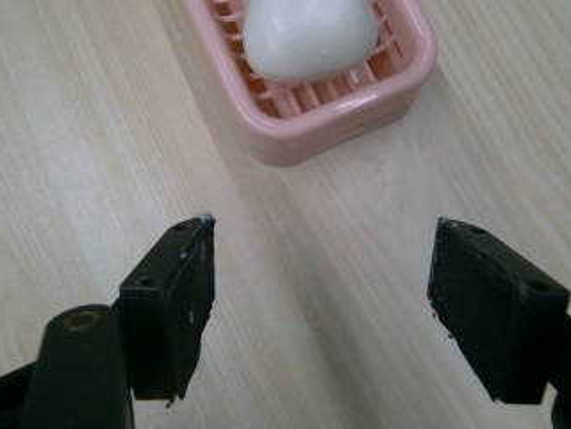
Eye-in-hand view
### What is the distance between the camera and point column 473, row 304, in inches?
3.2 inches

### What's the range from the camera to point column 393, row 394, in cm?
16.3 centimeters

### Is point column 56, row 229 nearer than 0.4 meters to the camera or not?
yes

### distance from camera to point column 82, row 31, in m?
0.185 meters

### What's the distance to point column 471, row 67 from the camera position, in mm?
184 millimeters

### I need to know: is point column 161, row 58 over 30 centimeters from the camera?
no

